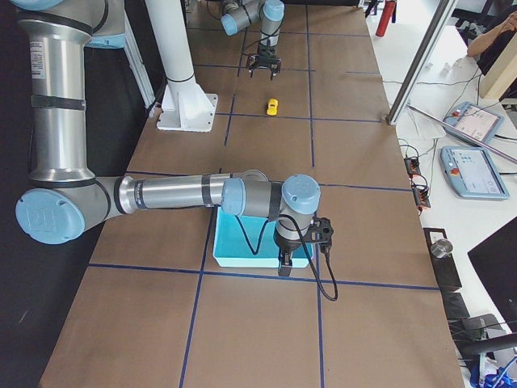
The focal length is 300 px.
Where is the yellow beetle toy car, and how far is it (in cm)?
(272, 107), 147.0 cm
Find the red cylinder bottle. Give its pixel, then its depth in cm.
(384, 19), 202.3 cm
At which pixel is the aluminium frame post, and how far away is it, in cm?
(443, 12), 101.8 cm
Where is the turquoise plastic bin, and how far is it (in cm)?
(240, 242), 107.3 cm
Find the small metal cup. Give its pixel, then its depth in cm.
(441, 247), 108.7 cm
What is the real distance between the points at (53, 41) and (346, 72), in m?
1.50
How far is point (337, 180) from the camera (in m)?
1.25
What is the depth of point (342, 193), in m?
1.22
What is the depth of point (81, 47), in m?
0.57
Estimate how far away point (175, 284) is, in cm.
100.1
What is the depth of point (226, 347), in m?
0.89
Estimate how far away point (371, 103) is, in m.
1.53
